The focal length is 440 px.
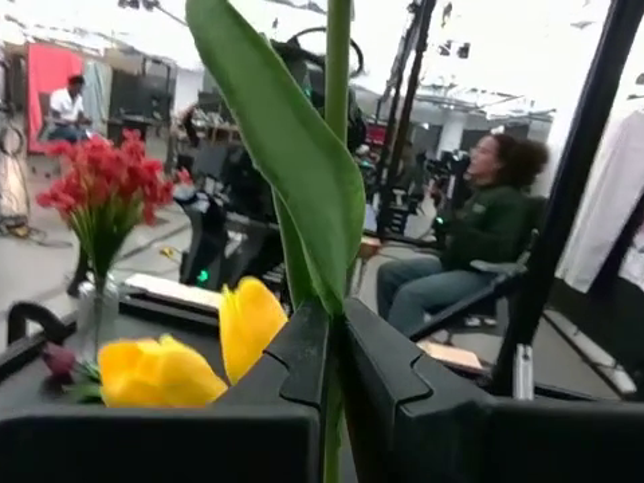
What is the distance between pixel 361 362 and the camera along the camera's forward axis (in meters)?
0.076

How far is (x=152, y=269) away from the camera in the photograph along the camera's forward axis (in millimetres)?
3242

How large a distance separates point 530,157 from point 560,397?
159.0cm

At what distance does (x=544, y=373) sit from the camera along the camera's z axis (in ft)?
9.360

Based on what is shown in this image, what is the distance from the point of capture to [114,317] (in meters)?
0.623

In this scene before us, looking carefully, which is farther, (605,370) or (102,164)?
(605,370)

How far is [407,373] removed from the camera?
6.8 cm

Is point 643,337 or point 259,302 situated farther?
point 643,337

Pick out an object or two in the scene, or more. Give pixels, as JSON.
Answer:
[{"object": "long leaf", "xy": [271, 128]}]

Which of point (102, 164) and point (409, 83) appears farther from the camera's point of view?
point (409, 83)

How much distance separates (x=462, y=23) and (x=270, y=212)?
208.11 inches

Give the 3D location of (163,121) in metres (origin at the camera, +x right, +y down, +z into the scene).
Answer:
(-1.980, -1.491, 5.275)

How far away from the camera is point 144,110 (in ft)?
17.153

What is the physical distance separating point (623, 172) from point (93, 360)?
3.708 metres

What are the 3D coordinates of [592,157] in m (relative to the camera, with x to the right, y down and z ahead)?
(0.388, -0.121, 0.649)

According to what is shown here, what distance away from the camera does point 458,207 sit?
204.7cm

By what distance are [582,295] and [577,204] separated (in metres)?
3.309

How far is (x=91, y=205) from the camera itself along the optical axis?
1.743 feet
